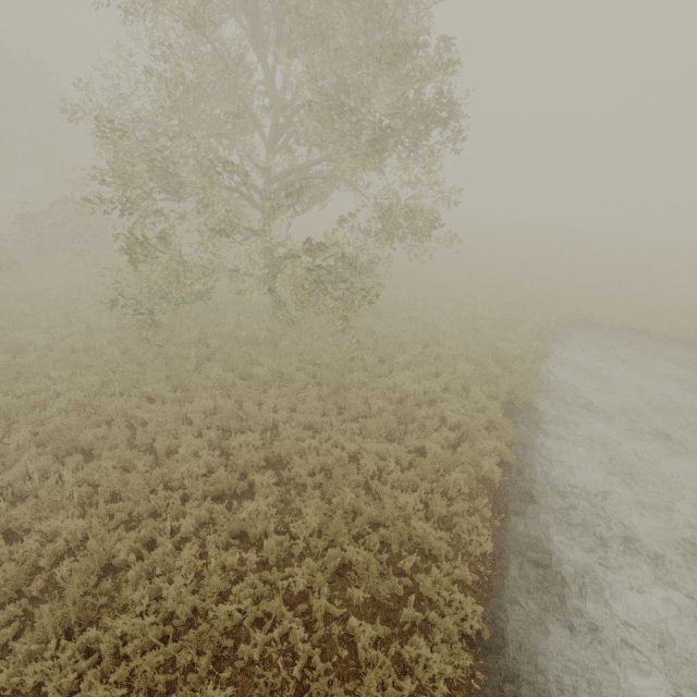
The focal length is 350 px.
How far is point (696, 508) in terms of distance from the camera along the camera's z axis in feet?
26.9

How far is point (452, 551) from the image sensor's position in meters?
6.35

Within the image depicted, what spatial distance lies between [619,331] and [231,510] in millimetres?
18630

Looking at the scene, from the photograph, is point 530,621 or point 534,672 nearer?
point 534,672

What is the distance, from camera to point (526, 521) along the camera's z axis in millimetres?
7391

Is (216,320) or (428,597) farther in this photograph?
(216,320)

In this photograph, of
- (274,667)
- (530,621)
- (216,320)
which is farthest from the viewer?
(216,320)

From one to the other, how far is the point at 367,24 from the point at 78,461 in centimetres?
1183

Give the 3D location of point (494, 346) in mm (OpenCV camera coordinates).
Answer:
(6009, -67, 14297)

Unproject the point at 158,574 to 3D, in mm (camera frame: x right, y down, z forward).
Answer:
(-3231, 3842, 5926)

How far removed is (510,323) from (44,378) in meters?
17.1

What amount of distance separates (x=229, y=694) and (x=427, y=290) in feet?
56.2

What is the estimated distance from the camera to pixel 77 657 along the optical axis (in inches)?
183

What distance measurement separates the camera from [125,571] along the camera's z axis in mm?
5938

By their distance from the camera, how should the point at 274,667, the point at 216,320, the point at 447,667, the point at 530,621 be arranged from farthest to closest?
1. the point at 216,320
2. the point at 530,621
3. the point at 274,667
4. the point at 447,667

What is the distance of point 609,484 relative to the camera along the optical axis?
8641 millimetres

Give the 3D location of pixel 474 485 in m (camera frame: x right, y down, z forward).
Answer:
(2.75, 2.99, 7.63)

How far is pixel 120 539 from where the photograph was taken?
636 centimetres

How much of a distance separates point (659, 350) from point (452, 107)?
14052mm

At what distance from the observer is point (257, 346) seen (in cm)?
1162

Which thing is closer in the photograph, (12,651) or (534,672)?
(12,651)
